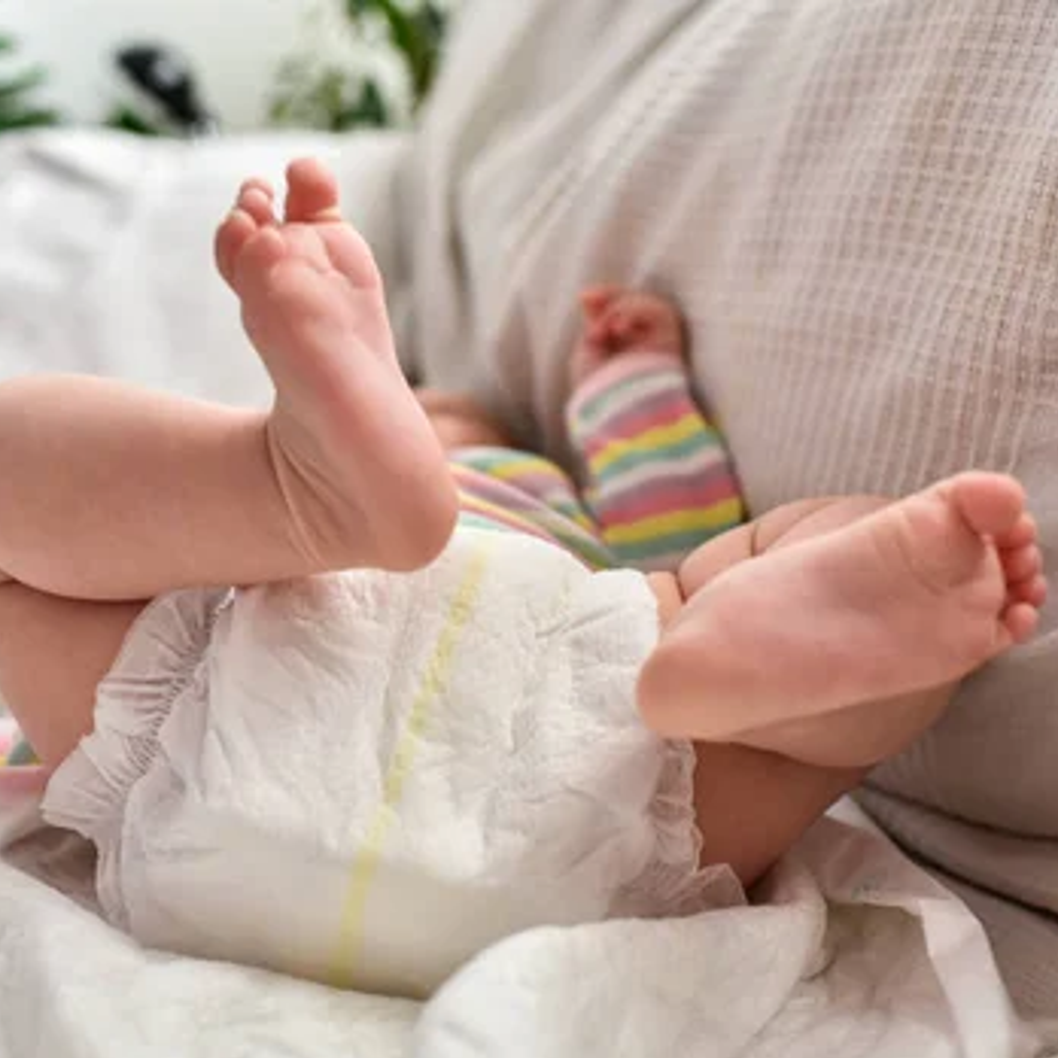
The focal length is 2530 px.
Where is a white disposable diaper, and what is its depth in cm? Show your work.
Pixel: (384, 767)
Opposite edges: (44, 804), (688, 749)
Size in the image = √((688 − 44)² + (804 − 749)²) = 646 px
True size ≈ 16.5 cm
Depth = focal length × true size ÷ size in the image = 2530 × 16.5 ÷ 646 = 64.6 cm
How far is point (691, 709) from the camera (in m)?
0.610
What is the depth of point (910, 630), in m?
0.598
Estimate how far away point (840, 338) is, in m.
0.748
